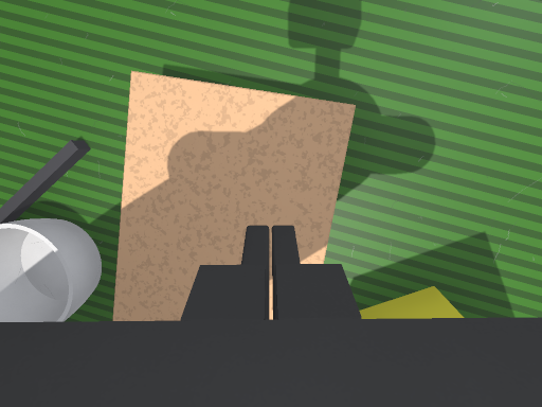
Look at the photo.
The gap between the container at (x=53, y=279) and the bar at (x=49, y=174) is 0.4 inches.
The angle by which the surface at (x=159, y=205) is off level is 0 degrees.
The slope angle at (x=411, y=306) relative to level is 90 degrees.
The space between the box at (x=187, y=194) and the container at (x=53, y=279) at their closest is 1.6 inches.
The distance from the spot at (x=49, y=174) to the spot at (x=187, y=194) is 5.5 inches.
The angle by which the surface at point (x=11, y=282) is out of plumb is 11 degrees.
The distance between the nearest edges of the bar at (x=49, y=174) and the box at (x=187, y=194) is 2.5 inches.
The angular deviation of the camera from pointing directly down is 12 degrees.
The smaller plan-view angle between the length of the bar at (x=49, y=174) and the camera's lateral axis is 39 degrees.
